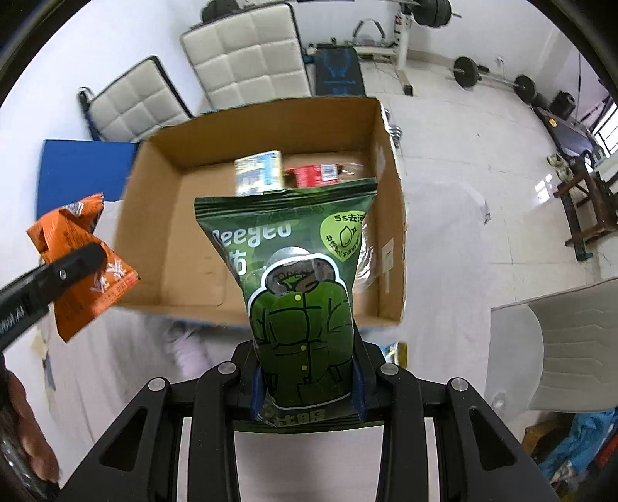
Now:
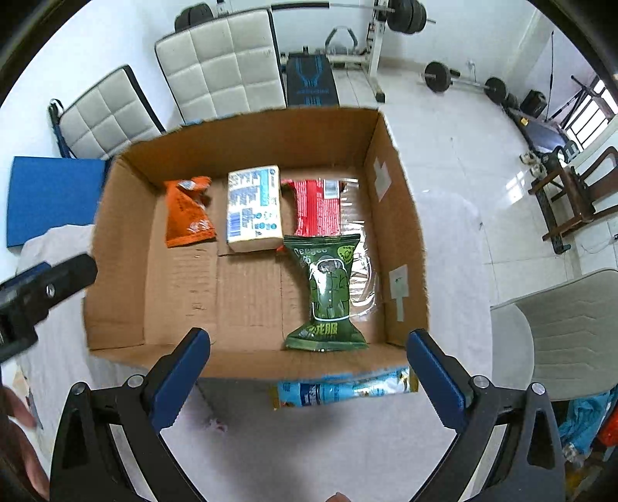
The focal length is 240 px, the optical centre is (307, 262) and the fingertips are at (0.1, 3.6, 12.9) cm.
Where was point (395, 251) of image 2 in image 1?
[387, 227]
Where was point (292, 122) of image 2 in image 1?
[299, 111]
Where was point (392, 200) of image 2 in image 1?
[386, 180]
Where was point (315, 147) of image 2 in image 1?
[322, 134]
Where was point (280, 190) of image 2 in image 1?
[283, 173]
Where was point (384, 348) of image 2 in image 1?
[375, 320]
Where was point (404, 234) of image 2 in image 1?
[393, 210]
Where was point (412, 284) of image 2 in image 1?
[395, 256]
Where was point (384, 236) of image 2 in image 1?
[380, 214]
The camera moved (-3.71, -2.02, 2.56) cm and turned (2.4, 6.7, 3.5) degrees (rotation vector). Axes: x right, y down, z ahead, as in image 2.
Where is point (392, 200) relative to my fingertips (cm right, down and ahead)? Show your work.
Same point in image 1: (386, 180)
Lens distortion: small
Without the rotation = (386, 180) rotated by (-2.4, -6.7, -3.5) degrees = (351, 190)
Parallax in x = 351 − 392 = -41 px
Pixels from centre = 351 − 307 = 44 px
Depth = (focal length × move right − pixels from centre × move ahead) / parallax = (240 × (-3.71) − 44 × 2.56) / (-41) = (-890.4 − 112.64) / (-41) = -1003.04 / (-41) = 24.5 cm
Right of the camera ≈ 9.3 cm
Down from the camera ≈ -6.7 cm
From the fingertips = (right, down, depth) − fingertips = (9.3, -6.7, 24.5) − (0.1, 3.6, 12.9) = (9.2, -10.3, 11.6) cm
If I closed now, would that point be between the fingertips? no
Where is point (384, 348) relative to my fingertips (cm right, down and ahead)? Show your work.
Same point in image 1: (375, 320)
Lens distortion: too large to triangulate
Depth by eye ≈ 23.6 cm
Right of the camera ≈ 8.3 cm
Down from the camera ≈ 9.3 cm
From the fingertips = (right, down, depth) − fingertips = (8.3, 9.3, 23.6) − (0.1, 3.6, 12.9) = (8.2, 5.7, 10.7) cm
If I closed now, would that point be between the fingertips? no
